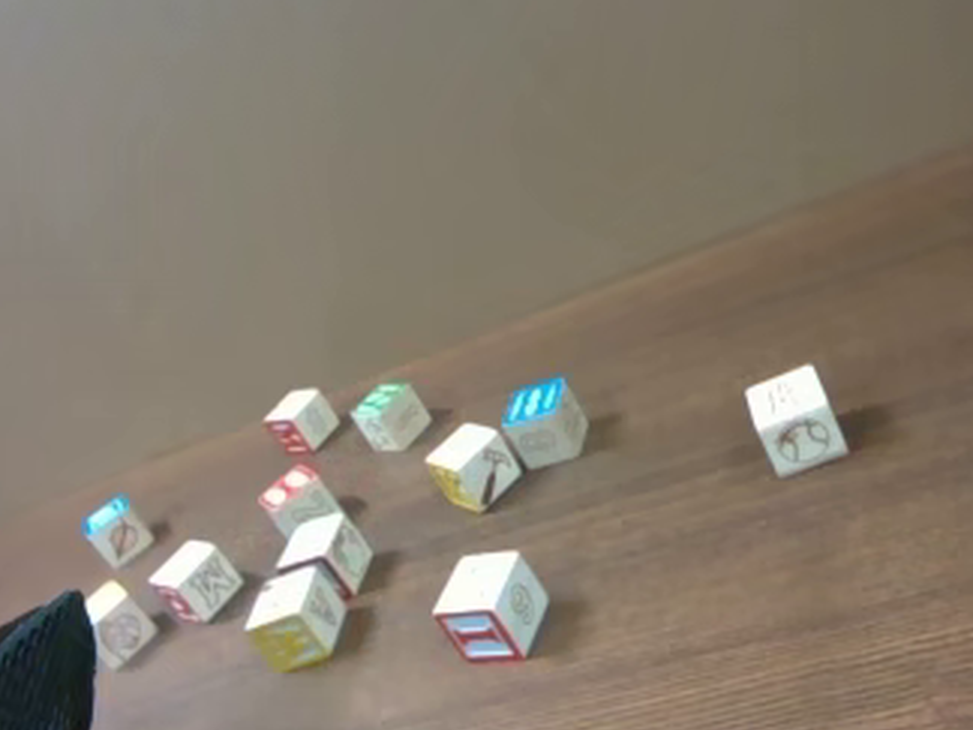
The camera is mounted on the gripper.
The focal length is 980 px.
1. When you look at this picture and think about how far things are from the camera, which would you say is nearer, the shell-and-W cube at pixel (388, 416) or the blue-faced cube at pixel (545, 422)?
The blue-faced cube, it seems.
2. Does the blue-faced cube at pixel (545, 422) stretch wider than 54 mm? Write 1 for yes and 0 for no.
0
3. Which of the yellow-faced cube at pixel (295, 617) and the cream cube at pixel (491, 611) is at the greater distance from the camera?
It's the yellow-faced cube.
